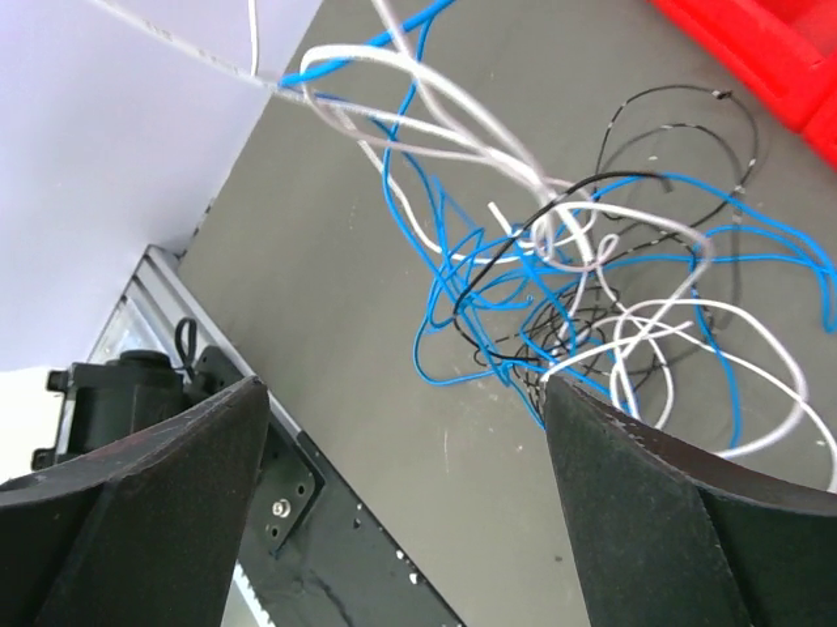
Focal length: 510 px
Is 400 millimeters more than the distance from the fingertips to the red divided plastic tray at x=777, y=45?
[1] No [2] Yes
Answer:
2
